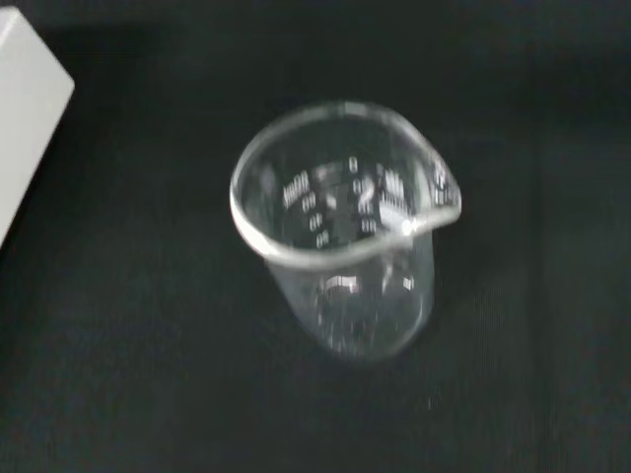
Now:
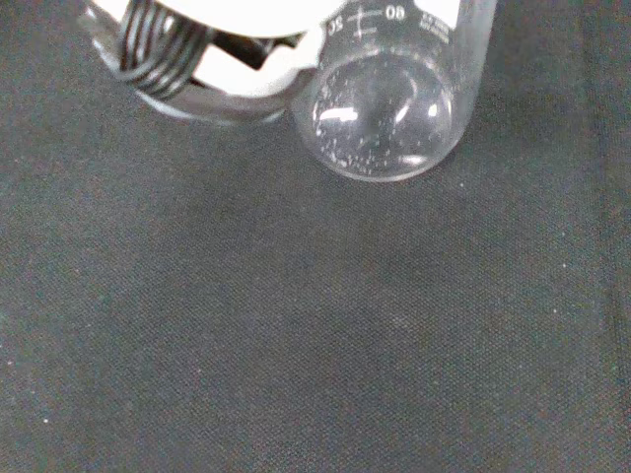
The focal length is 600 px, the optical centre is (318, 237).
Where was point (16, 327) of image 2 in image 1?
out of view
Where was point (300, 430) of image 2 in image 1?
out of view
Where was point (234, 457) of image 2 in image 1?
out of view
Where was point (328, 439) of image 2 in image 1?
out of view
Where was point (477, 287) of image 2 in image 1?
out of view
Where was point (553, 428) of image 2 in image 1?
out of view
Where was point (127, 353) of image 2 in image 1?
out of view
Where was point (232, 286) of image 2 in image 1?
out of view
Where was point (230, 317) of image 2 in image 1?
out of view
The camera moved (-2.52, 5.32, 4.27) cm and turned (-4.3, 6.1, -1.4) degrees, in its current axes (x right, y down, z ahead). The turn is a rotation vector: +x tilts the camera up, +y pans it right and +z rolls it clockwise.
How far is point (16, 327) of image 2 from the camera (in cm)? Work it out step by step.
Match in image 1: out of view, so can't triangulate
Depth by eye ≈ 15.8 cm
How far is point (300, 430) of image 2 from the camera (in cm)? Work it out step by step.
Match in image 1: out of view, so can't triangulate
Depth by eye ≈ 14.1 cm
